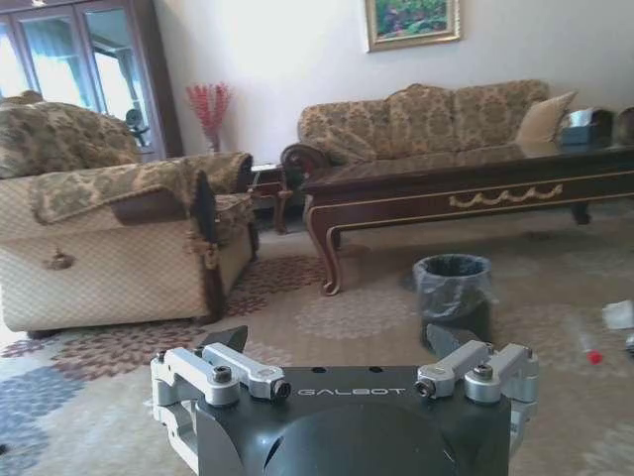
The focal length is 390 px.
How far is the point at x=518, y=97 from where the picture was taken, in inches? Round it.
123 inches
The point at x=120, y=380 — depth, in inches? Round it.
50 inches
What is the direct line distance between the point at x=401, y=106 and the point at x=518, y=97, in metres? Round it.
0.93 metres
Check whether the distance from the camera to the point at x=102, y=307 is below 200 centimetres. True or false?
true
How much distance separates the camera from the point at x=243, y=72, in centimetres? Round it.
346 centimetres
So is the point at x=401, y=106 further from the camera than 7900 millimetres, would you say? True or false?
false
